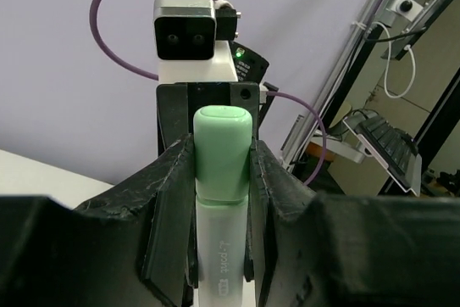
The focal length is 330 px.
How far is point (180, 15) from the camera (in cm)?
21.7
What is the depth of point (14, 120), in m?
0.72
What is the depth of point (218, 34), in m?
0.24
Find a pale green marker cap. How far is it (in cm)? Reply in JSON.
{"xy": [223, 127], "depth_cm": 12.9}
